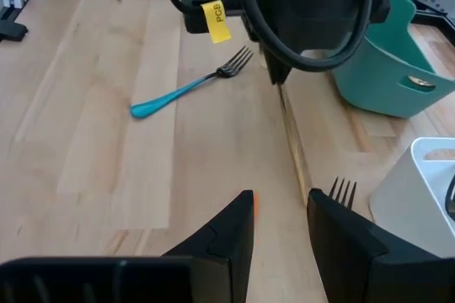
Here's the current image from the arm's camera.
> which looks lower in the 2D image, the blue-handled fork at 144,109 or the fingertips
the fingertips
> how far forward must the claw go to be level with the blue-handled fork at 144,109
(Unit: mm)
approximately 191 mm
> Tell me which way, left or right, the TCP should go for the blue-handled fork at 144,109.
left
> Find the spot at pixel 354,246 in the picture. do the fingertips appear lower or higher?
higher
